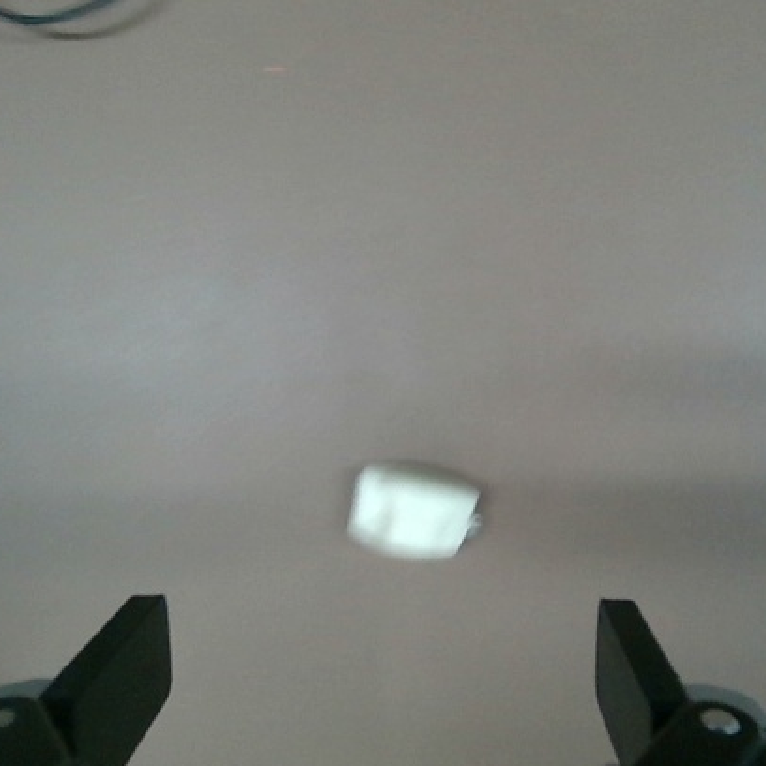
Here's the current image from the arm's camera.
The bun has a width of 6.8 cm.
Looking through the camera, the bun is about 37.6 cm away.
